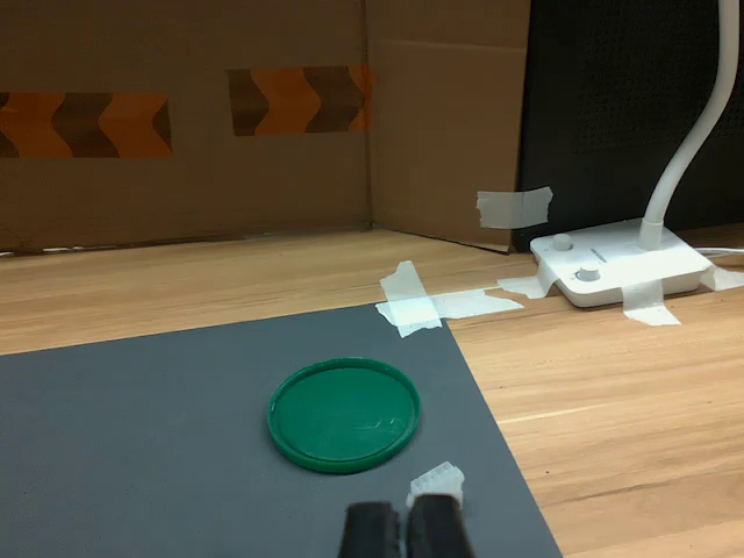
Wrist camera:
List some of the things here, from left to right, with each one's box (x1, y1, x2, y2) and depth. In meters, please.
1. brown cardboard box: [0, 0, 529, 250]; 0.534 m
2. green plastic lid: [267, 358, 421, 473]; 0.397 m
3. white masking tape: [375, 262, 523, 337]; 0.495 m
4. white masking tape: [477, 187, 553, 229]; 0.540 m
5. white masking tape: [498, 260, 557, 299]; 0.513 m
6. black panel: [514, 0, 744, 250]; 0.491 m
7. white desk lamp: [530, 0, 739, 307]; 0.491 m
8. white masking tape: [622, 279, 680, 326]; 0.484 m
9. white masking tape: [701, 265, 744, 291]; 0.513 m

